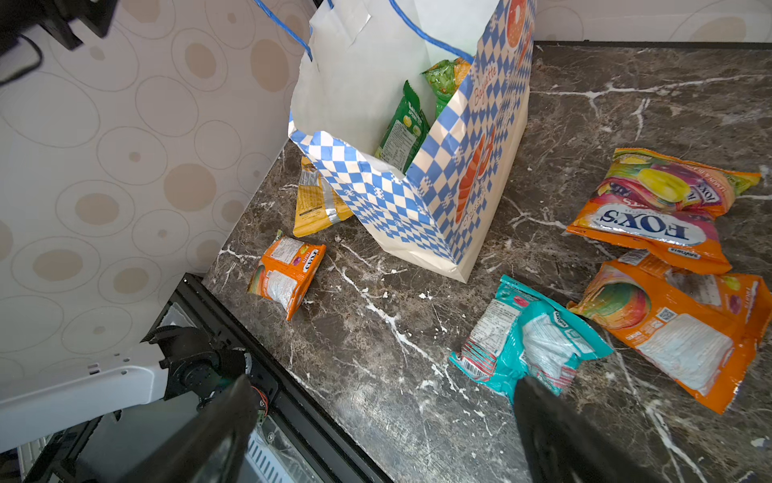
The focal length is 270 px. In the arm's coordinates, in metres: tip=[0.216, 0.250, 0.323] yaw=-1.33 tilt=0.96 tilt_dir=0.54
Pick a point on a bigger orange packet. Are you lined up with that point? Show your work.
Bigger orange packet: at (658, 202)
Where the gripper would land if lowered straight down: (476, 381)
Error right in the picture ≈ 0.232 m
Error up in the picture ≈ 0.180 m
Picture right, in the arm's axes = (cos(yaw), sin(yaw)) = (cos(-1.33), sin(-1.33)) = (0.238, -0.971)
Picture up, in the arm's axes = (-sin(yaw), cos(yaw)) = (0.971, 0.238)
Move = error right * picture right + error up * picture up = 0.232 * (0.238, -0.971) + 0.180 * (0.971, 0.238) = (0.230, -0.182) m
New position = tip + move = (0.216, 0.250) + (0.230, -0.182) = (0.446, 0.068) m
Length of the move = sqrt(0.230^2 + (-0.182)^2) = 0.293 m
Lined up (within 0.02 m)? 0.293 >= 0.02, so no
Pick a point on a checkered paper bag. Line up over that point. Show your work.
Checkered paper bag: at (427, 210)
Where the gripper would land if lowered straight down: (476, 381)
Error right in the picture ≈ 0.000 m
Error up in the picture ≈ 0.115 m
Picture right, in the arm's axes = (cos(yaw), sin(yaw)) = (cos(-1.33), sin(-1.33)) = (0.238, -0.971)
Picture up, in the arm's axes = (-sin(yaw), cos(yaw)) = (0.971, 0.238)
Move = error right * picture right + error up * picture up = 0.000 * (0.238, -0.971) + 0.115 * (0.971, 0.238) = (0.112, 0.027) m
New position = tip + move = (0.216, 0.250) + (0.112, 0.027) = (0.328, 0.277) m
Length of the move = sqrt(0.112^2 + 0.027^2) = 0.115 m
Lined up before the move (within 0.02 m)? 0.115 >= 0.02, so no
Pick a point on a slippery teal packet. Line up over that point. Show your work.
Slippery teal packet: at (526, 337)
Where the gripper would land if lowered straight down: (476, 381)
Error right in the picture ≈ 0.065 m
Error up in the picture ≈ 0.044 m
Picture right, in the arm's axes = (cos(yaw), sin(yaw)) = (cos(-1.33), sin(-1.33)) = (0.238, -0.971)
Picture up, in the arm's axes = (-sin(yaw), cos(yaw)) = (0.971, 0.238)
Move = error right * picture right + error up * picture up = 0.065 * (0.238, -0.971) + 0.044 * (0.971, 0.238) = (0.058, -0.053) m
New position = tip + move = (0.216, 0.250) + (0.058, -0.053) = (0.274, 0.197) m
Length of the move = sqrt(0.058^2 + (-0.053)^2) = 0.079 m
Lined up before the move (within 0.02 m)? 0.079 >= 0.02, so no
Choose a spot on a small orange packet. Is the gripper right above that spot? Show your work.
Small orange packet: at (290, 260)
Where the gripper would land if lowered straight down: (476, 381)
Error right in the picture ≈ -0.303 m
Error up in the picture ≈ 0.183 m
Picture right, in the arm's axes = (cos(yaw), sin(yaw)) = (cos(-1.33), sin(-1.33)) = (0.238, -0.971)
Picture up, in the arm's axes = (-sin(yaw), cos(yaw)) = (0.971, 0.238)
Move = error right * picture right + error up * picture up = -0.303 * (0.238, -0.971) + 0.183 * (0.971, 0.238) = (0.106, 0.338) m
New position = tip + move = (0.216, 0.250) + (0.106, 0.338) = (0.322, 0.588) m
Length of the move = sqrt(0.106^2 + 0.338^2) = 0.354 m
Lined up (within 0.02 m)? 0.354 >= 0.02, so no
